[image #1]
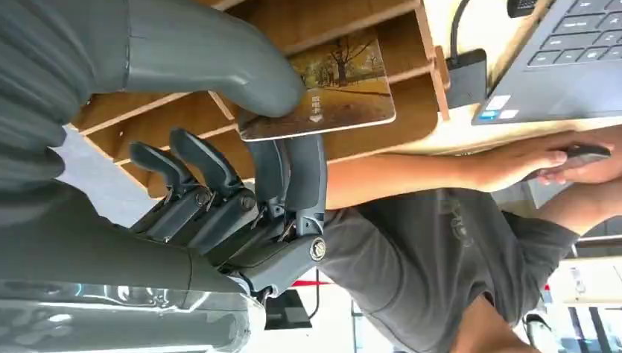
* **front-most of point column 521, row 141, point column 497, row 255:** point column 521, row 141
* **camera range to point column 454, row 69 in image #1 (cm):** 29.6
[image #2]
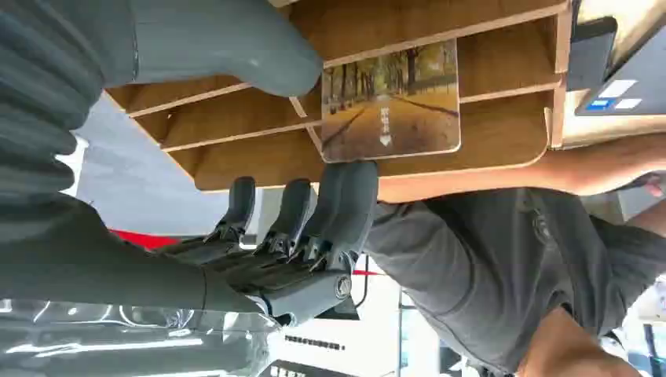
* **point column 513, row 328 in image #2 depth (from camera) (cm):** 47.1
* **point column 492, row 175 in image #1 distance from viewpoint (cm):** 43.6
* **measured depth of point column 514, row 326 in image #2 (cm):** 47.0
